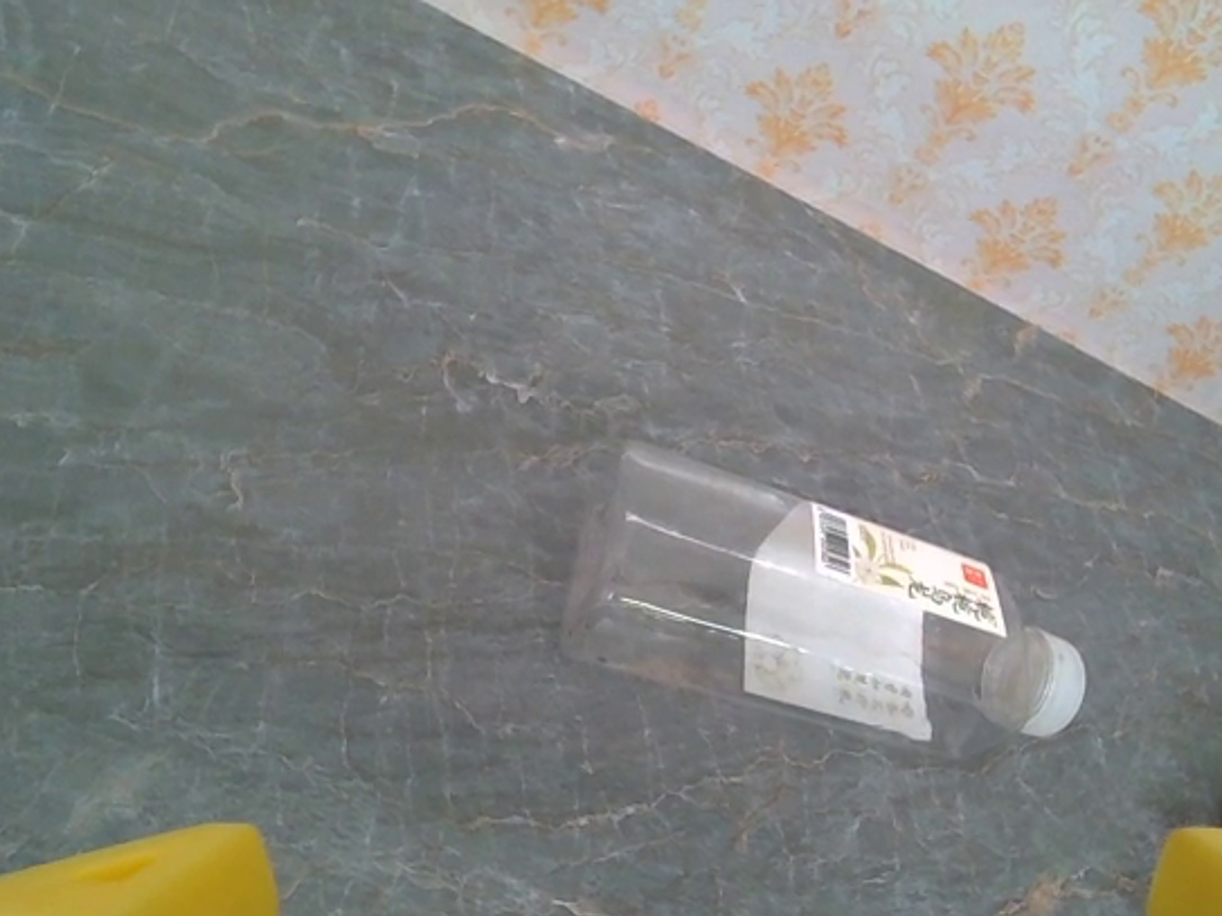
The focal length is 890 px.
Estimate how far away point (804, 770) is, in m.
0.313
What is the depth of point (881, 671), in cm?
31.3
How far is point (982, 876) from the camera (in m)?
0.321
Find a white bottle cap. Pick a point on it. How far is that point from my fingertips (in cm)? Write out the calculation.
Where the fingertips would meet: pixel (711, 869), depth ≈ 9.4 cm
White bottle cap: pixel (1063, 692), depth ≈ 32.7 cm
Forward = object depth − fingertip depth = 32.7 − 9.4 = 23.3 cm
Right of the fingertips ≈ 13.4 cm
Down from the fingertips ≈ 2.1 cm
Straight-line distance = √(forward² + right² + down²) = √(23.3² + 13.4² + 2.1²) = 27.0 cm
